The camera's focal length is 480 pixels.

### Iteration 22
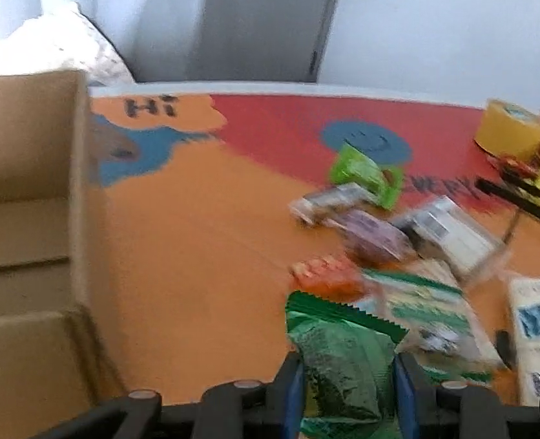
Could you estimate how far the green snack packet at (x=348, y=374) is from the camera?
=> Roughly 133 mm from the viewpoint.

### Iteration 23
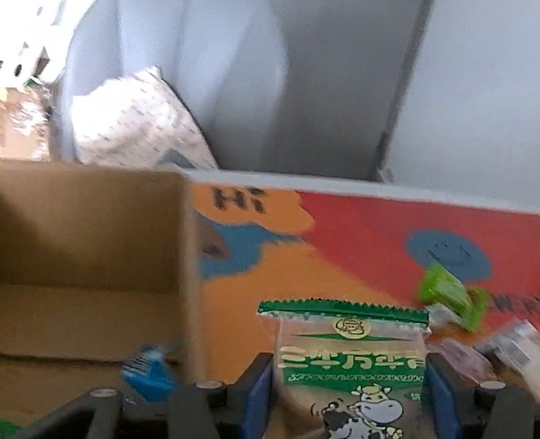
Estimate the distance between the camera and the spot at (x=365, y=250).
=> It's 445 mm away.
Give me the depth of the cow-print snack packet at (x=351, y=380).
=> Approximately 128 mm.
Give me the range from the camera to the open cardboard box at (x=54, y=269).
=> I'd estimate 318 mm.
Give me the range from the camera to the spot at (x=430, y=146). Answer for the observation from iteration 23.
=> 1711 mm.

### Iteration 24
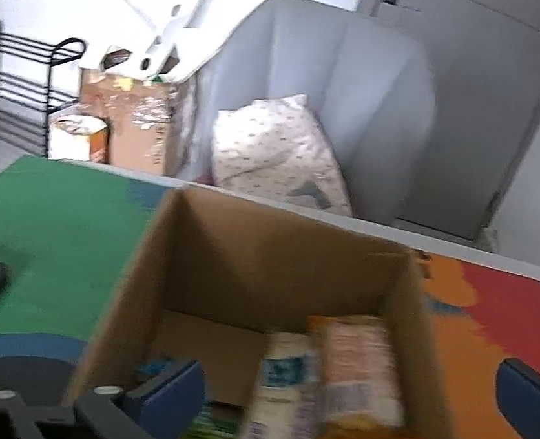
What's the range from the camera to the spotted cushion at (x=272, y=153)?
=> 922 mm.

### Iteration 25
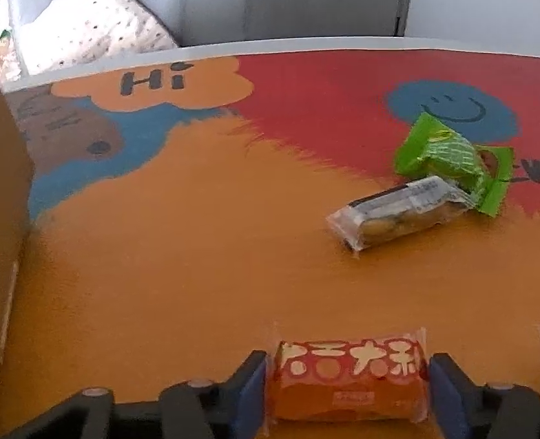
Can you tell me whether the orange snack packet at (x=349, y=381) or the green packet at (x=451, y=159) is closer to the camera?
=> I'd say the orange snack packet.

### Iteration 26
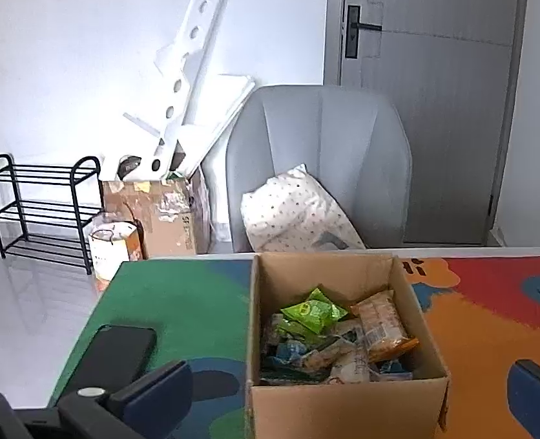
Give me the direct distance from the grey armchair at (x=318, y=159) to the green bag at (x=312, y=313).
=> Around 833 mm.
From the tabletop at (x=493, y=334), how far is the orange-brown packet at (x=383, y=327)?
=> roughly 195 mm
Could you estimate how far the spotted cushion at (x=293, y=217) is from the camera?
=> About 1156 mm from the camera.
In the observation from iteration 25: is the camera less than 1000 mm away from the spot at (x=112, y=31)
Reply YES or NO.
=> YES
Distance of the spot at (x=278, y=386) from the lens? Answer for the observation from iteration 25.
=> Somewhere near 135 mm.
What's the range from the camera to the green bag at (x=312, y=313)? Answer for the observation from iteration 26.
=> Depth: 466 mm.
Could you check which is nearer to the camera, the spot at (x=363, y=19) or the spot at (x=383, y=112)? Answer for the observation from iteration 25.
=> The spot at (x=383, y=112) is in front.
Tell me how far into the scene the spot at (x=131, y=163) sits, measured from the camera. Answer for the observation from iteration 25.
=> Somewhere near 268 mm.
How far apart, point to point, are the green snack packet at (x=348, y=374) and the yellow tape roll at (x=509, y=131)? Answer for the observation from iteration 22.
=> Best guess: 448 mm.
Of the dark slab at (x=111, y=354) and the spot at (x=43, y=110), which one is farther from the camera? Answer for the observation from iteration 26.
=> Looks like the spot at (x=43, y=110).
